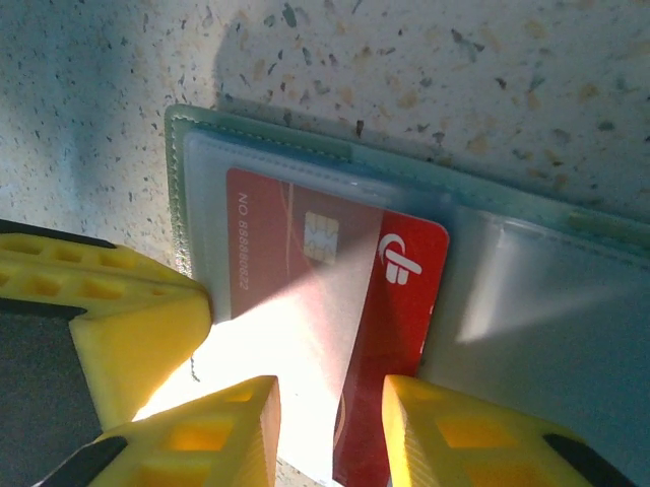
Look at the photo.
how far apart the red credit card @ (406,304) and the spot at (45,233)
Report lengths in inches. approx. 4.3in
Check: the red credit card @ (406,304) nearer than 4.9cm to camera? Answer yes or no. no
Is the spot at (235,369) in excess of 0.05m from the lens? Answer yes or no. yes
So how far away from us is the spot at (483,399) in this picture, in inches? approx. 3.3in
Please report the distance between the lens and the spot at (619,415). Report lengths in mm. approx. 71mm
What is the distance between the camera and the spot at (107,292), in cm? approx. 10.5cm
